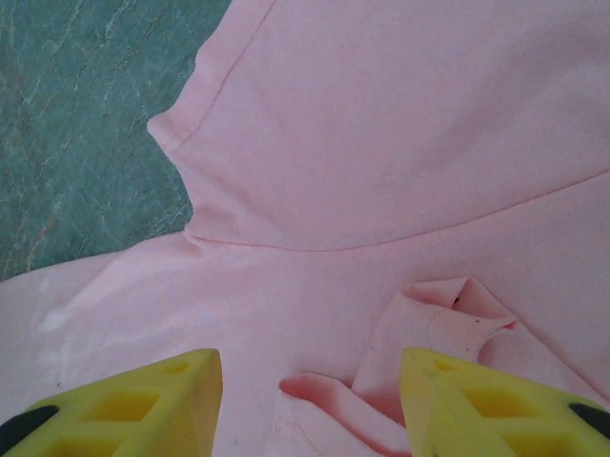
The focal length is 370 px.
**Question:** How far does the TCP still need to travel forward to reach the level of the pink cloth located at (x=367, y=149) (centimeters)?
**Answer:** About 8.8 centimeters along the axis.

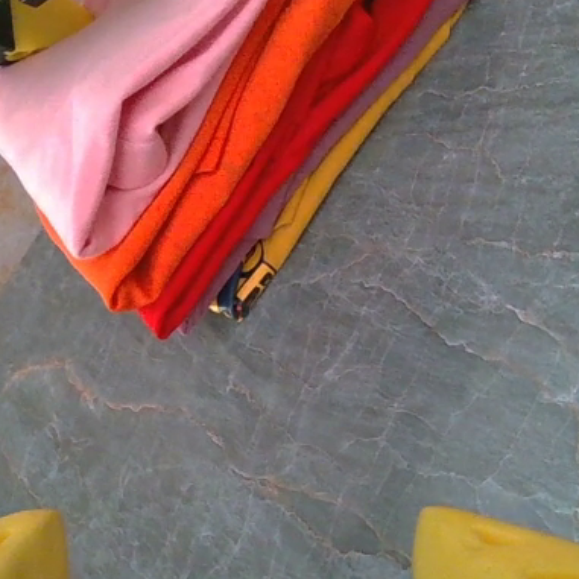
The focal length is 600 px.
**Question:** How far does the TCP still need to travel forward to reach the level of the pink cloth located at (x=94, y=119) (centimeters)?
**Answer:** About 17.9 centimeters along the axis.

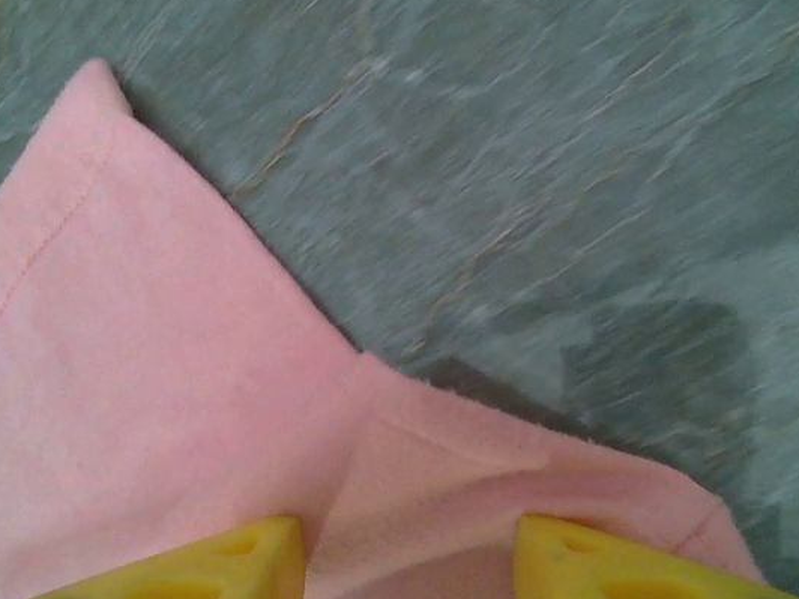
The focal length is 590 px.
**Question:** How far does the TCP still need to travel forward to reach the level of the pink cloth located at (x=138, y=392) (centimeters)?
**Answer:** About 3.3 centimeters along the axis.

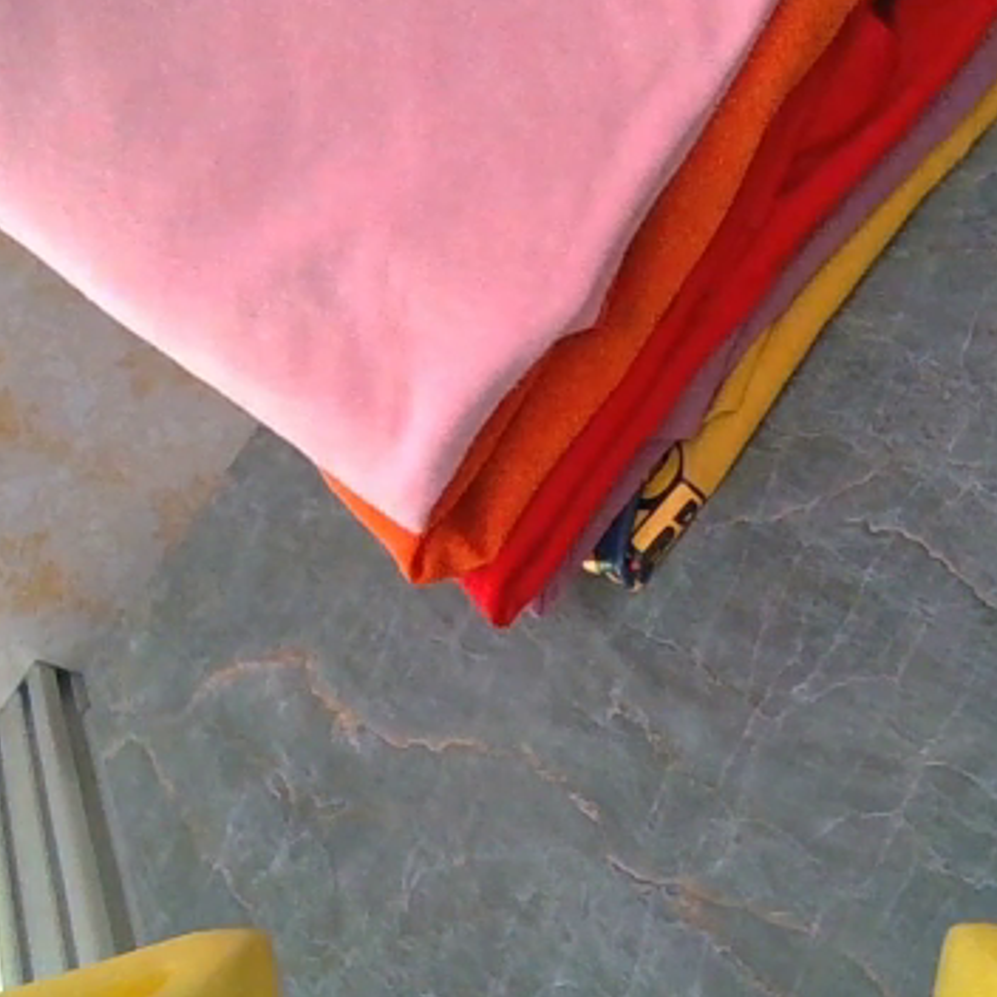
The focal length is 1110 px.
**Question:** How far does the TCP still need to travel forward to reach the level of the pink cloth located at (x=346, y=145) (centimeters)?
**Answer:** About 16.7 centimeters along the axis.

